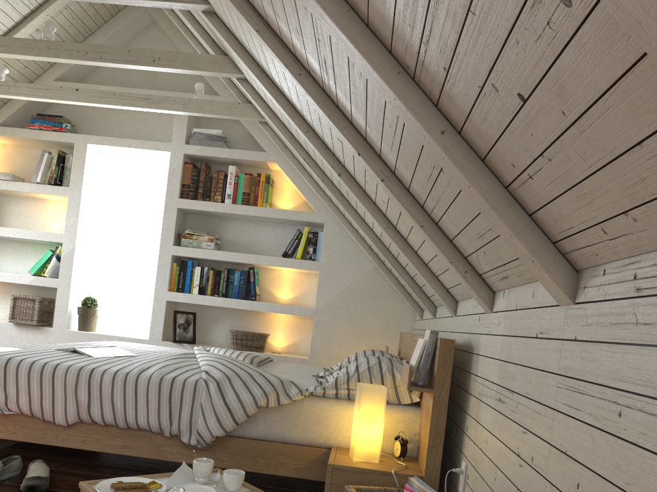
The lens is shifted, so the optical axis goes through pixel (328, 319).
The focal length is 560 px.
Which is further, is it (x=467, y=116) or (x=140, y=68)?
(x=140, y=68)

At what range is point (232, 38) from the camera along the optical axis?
2.21 meters

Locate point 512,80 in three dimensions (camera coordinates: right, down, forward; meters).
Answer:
(0.23, -0.30, 0.70)

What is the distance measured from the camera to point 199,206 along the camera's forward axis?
393 cm

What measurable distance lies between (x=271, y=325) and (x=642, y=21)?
3.75 m

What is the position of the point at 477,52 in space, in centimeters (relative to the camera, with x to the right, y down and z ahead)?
(19, -34, 72)

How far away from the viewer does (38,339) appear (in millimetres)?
3985

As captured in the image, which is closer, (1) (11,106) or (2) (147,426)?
(2) (147,426)

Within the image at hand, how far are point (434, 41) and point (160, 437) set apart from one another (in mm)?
1714

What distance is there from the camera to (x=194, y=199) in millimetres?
3955

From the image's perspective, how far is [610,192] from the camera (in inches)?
27.1

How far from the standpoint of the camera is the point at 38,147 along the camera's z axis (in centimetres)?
421

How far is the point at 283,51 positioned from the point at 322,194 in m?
1.80

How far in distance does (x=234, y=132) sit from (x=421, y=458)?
3.06 m

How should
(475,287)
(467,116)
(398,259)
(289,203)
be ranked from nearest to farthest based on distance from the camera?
1. (467,116)
2. (475,287)
3. (398,259)
4. (289,203)

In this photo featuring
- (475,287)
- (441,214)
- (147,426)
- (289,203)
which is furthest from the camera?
(289,203)

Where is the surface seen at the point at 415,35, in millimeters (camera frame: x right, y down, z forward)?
(130, -424, 841)

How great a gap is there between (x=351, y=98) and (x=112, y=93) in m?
2.58

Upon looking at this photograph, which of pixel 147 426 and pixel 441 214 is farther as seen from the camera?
pixel 147 426

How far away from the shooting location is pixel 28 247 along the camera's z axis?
4.21 metres

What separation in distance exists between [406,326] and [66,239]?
96.9 inches

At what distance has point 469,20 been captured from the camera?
2.25ft

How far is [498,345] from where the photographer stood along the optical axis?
144 centimetres
